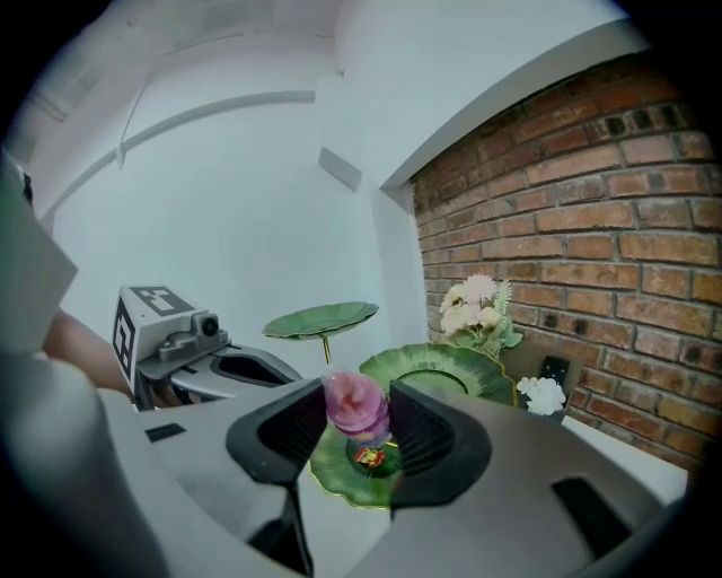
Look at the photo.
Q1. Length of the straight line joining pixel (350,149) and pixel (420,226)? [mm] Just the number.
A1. 456

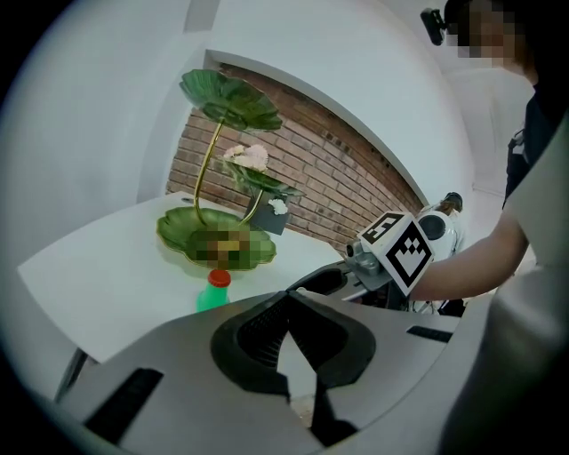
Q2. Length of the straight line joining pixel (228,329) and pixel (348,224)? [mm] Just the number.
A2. 956

